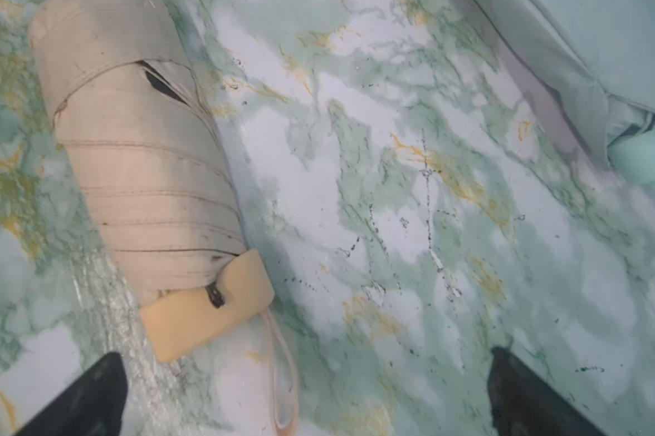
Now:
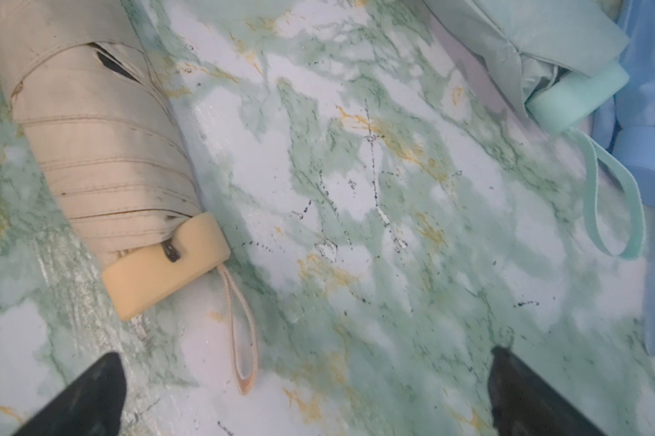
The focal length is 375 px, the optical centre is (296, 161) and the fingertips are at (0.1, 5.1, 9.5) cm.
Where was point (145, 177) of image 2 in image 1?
[191, 213]
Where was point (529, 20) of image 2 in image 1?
[623, 58]
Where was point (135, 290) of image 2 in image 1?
[175, 332]
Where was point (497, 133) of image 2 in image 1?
[566, 175]
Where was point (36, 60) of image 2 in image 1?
[82, 78]
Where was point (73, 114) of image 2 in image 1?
[118, 139]
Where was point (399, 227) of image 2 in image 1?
[453, 273]
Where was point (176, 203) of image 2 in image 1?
[221, 241]
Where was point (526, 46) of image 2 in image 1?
[616, 88]
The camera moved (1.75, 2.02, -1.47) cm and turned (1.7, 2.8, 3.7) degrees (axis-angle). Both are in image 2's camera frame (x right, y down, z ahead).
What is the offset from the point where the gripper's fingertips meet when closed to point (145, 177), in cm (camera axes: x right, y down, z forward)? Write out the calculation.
Same point in image 1: (191, 213)
Lens distortion: small
Corrected for the turn = (191, 213) rotated by (-1.7, -2.8, -3.7) degrees = (174, 233)
Disparity in y = 233 - 177 = 56 px
Pixels from centre = 233 - 161 = 72 px
Depth = (focal length * move down - pixels from centre * move ahead) / disparity = (375 * 2.02 - 72 * (-1.47)) / 56 = (757.5 - (-105.84)) / 56 = 863.34 / 56 = 15.4 cm
Right of the camera = (x - centre x) * depth / focal length = (145 - 296) * 15.4 / 375 = -6.2 cm
Down from the camera = (y - centre y) * depth / focal length = (177 - 161) * 15.4 / 375 = 0.7 cm
From the fingertips = (right, down, depth) - fingertips = (-6.2, 0.7, 15.4) - (0.1, 5.1, 9.5) = (-6.3, -4.4, 5.9) cm
Between the fingers? no
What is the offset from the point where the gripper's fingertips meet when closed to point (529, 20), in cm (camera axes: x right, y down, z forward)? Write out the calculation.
Same point in image 1: (623, 58)
Lens distortion: small
Corrected for the turn = (623, 58) rotated by (-1.7, -2.8, -3.7) degrees = (583, 54)
Disparity in x = 583 - 529 = 54 px
Pixels from centre = 583 - 296 = 287 px
Depth = (focal length * move right - pixels from centre * move ahead) / disparity = (375 * 1.75 - 287 * (-1.47)) / 54 = (656.25 - (-421.89)) / 54 = 1078.14 / 54 = 20.0 cm
Right of the camera ~ 12.4 cm
Down from the camera ~ -7.0 cm
From the fingertips = (right, down, depth) - fingertips = (12.4, -7.0, 20.0) - (0.1, 5.1, 9.5) = (12.3, -12.1, 10.5) cm
Between the fingers? no
